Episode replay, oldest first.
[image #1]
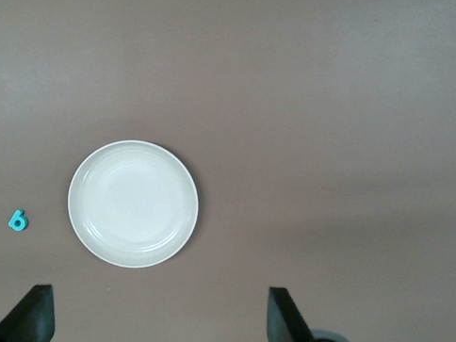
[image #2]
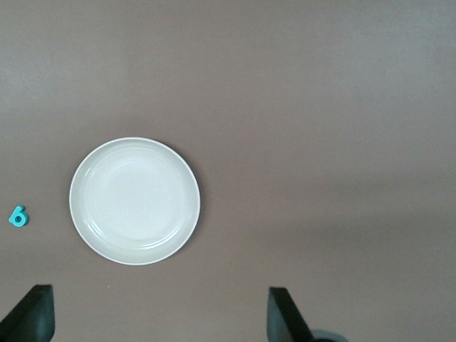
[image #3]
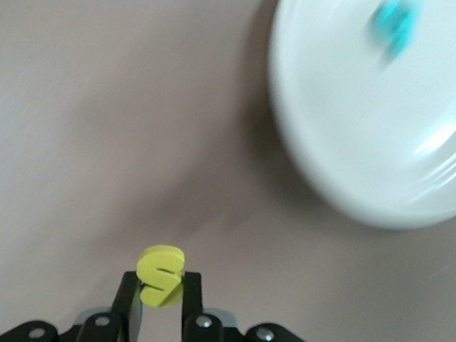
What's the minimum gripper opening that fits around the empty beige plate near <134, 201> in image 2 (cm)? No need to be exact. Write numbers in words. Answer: Twenty centimetres
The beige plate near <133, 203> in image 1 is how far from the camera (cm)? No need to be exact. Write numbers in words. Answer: Fifty-seven centimetres
